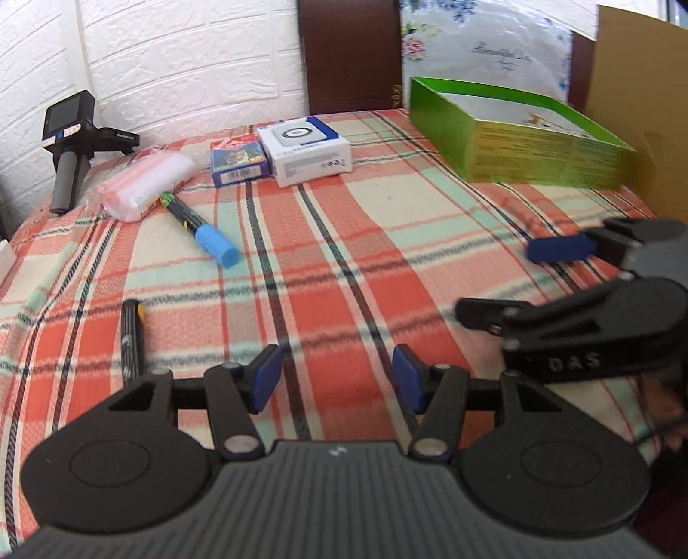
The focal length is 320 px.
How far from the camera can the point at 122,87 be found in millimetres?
372

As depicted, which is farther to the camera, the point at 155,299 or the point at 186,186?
the point at 186,186

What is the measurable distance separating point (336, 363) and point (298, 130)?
259 millimetres

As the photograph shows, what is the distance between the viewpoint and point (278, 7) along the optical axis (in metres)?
0.364

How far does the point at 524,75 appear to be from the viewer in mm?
493

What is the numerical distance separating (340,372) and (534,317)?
0.096m

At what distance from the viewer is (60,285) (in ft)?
0.668

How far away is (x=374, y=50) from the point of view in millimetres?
431

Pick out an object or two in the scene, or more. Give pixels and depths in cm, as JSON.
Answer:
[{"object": "black pen", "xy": [131, 338], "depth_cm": 15.4}, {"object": "blue-capped marker", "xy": [200, 230], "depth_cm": 21.9}, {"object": "blue card pack", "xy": [237, 164], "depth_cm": 29.7}, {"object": "pink-white packet", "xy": [146, 185], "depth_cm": 26.3}, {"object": "floral bag", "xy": [486, 47], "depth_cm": 44.7}, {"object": "green box", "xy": [516, 142], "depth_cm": 25.6}]

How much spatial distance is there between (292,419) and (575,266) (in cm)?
22.6

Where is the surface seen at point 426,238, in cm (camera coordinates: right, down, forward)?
(6.6, -2.9, 22.6)

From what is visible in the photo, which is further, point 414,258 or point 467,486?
point 414,258

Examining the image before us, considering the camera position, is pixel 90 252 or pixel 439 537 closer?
pixel 439 537

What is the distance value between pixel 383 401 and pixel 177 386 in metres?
0.094

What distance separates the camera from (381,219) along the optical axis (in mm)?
247

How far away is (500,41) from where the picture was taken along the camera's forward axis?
17.25 inches

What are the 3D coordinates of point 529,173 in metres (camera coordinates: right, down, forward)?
(0.205, -0.111, 0.283)

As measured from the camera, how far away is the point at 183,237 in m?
0.239
